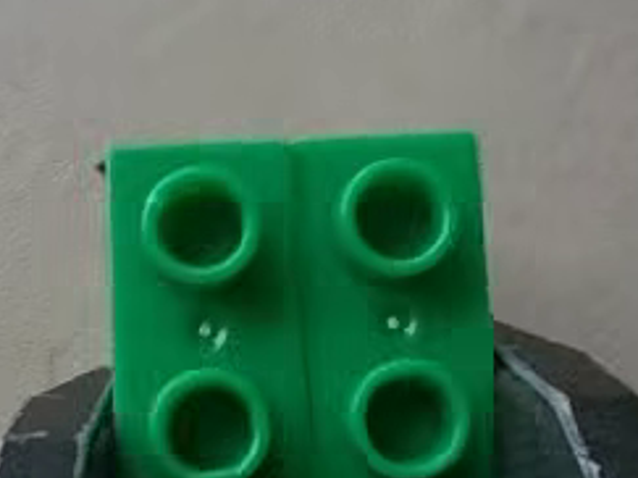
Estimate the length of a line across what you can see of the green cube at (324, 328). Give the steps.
Real size ≈ 3.3 cm
Endpoints: (116, 337), (489, 322)
Size in the image = √((489 − 116)² + (337 − 322)²) = 373 px
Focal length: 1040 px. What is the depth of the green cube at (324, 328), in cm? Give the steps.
Distance = focal length × real size ÷ size in the image = 1040 × 3.3 ÷ 373 = 9.2 cm
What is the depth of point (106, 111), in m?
0.109
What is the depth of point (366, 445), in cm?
8.7
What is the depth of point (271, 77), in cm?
11.0
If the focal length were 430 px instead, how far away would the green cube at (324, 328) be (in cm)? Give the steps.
Distance = focal length × real size ÷ size in the image = 430 × 3.3 ÷ 373 = 3.8 cm
